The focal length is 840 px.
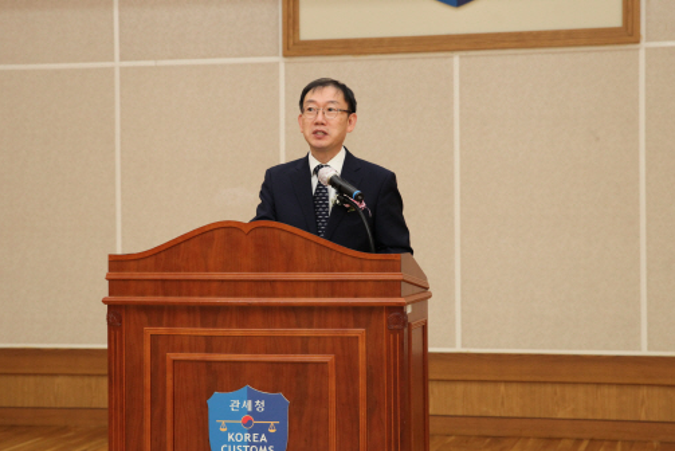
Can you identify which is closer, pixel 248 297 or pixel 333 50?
pixel 248 297

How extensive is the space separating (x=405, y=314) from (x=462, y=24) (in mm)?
3057

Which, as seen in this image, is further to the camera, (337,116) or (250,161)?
(250,161)

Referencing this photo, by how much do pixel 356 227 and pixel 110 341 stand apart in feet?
2.56

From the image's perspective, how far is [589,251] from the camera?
15.3ft

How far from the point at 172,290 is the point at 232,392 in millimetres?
297

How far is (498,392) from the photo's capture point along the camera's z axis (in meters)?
4.77

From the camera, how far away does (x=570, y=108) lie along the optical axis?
469 centimetres

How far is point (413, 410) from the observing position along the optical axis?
2.28 m

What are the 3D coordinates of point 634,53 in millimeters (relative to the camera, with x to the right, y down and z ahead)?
(1599, -931, 4621)

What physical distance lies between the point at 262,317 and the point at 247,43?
315 centimetres

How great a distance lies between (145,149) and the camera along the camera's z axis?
4973 mm

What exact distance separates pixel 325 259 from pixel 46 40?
3620mm

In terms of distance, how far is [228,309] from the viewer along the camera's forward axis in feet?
6.79

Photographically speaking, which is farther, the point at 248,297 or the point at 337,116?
the point at 337,116

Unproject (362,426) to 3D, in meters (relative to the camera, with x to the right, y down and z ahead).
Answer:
(0.06, 0.48, 2.02)

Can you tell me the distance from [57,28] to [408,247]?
11.0 ft

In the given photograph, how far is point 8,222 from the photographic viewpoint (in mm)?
5043

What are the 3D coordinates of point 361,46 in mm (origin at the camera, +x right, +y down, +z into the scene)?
(137, -1018, 4806)

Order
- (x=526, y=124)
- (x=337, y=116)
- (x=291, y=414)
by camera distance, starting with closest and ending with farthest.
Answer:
(x=291, y=414) → (x=337, y=116) → (x=526, y=124)

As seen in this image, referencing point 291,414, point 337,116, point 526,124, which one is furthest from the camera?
point 526,124

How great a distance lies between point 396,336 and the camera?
6.68 feet

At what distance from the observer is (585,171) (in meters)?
4.68
